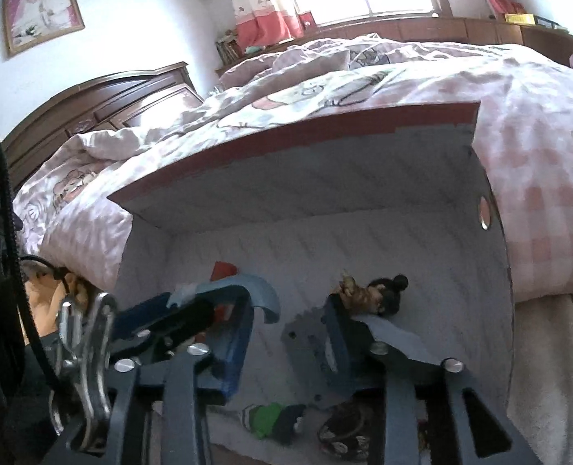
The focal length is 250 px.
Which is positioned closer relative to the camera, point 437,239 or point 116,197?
point 437,239

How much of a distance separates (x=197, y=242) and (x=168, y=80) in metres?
1.792

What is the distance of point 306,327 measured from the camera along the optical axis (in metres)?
0.151

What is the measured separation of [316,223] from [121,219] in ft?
0.956

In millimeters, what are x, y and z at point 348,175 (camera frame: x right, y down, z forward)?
(36, -34, 141)

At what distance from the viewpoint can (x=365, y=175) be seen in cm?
14.0

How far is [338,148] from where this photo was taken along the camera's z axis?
121 millimetres

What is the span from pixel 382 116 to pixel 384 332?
0.108m

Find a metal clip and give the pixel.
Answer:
(86, 351)

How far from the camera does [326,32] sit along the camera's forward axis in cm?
163.2

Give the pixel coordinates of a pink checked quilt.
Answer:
(535, 167)

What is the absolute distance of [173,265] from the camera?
0.237m

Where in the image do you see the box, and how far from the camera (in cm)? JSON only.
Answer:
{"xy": [290, 135], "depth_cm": 11.7}

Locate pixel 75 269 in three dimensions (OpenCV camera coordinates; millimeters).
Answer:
(-396, 66, 343)

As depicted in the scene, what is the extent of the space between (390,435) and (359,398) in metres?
0.023

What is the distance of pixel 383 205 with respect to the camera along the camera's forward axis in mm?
166

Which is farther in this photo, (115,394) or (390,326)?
(390,326)

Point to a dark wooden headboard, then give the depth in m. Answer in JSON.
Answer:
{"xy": [98, 102], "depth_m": 0.951}

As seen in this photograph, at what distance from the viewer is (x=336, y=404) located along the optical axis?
0.122m

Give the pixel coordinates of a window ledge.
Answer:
(412, 25)

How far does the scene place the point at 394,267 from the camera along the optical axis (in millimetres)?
149

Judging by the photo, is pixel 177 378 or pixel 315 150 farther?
pixel 315 150

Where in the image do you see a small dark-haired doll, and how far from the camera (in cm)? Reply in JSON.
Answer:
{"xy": [376, 289], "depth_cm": 12.5}
